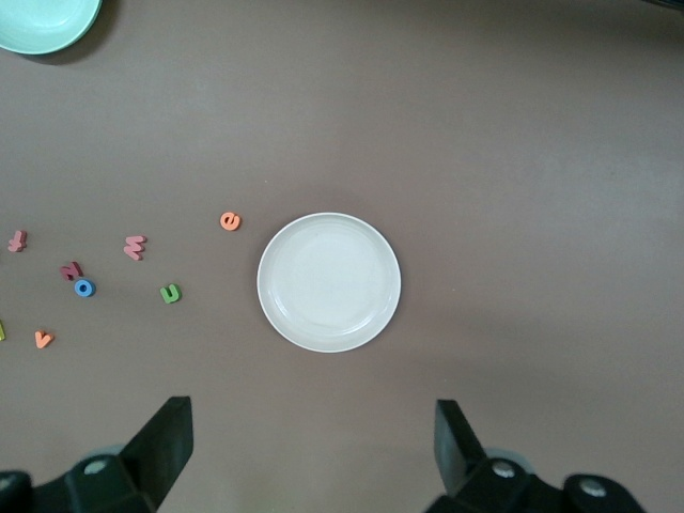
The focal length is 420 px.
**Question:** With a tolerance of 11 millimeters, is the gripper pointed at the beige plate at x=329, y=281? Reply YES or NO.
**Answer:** NO.

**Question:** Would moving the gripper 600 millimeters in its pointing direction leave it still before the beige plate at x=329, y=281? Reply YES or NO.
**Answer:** NO.

